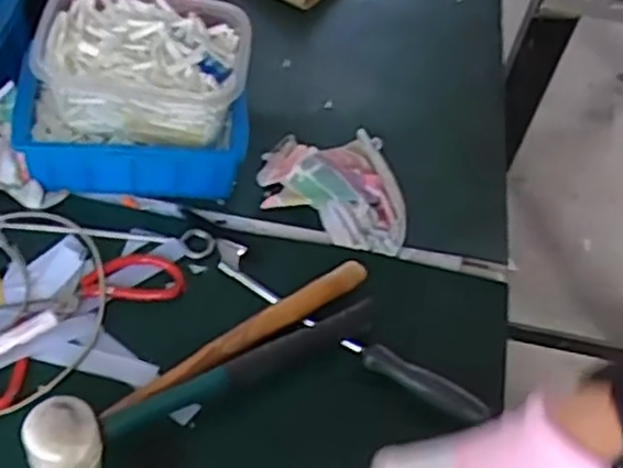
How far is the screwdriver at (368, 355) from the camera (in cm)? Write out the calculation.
Opposite edges: (218, 262), (485, 420)
Real span across the view ≈ 25.3 cm
Span in pixels = √((485 - 218)² + (420 - 262)²) = 310 px
Focal length ≈ 740 px
Depth = focal length × real span / span in pixels = 740 × 25.3 / 310 = 60.4 cm
